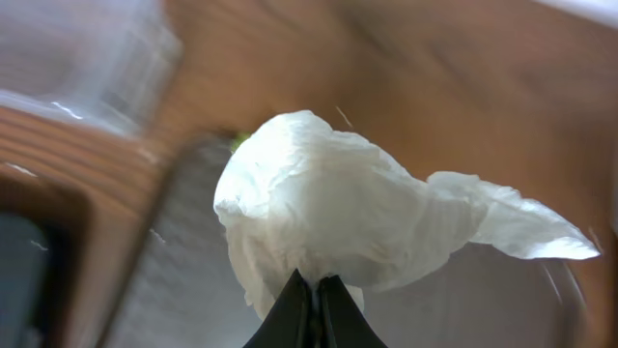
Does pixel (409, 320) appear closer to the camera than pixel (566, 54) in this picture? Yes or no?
Yes
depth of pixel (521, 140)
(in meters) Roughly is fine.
0.33 m
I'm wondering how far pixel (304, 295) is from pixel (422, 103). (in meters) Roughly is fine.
0.29 m
